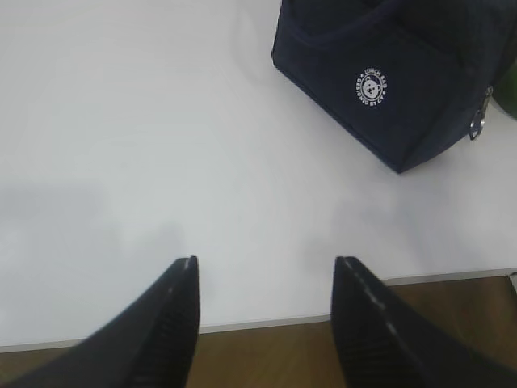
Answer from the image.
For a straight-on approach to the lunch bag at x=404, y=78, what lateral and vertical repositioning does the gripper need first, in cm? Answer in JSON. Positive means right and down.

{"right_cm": 10.7, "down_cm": -4.0}

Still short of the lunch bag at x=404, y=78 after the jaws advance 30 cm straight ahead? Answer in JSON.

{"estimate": false}

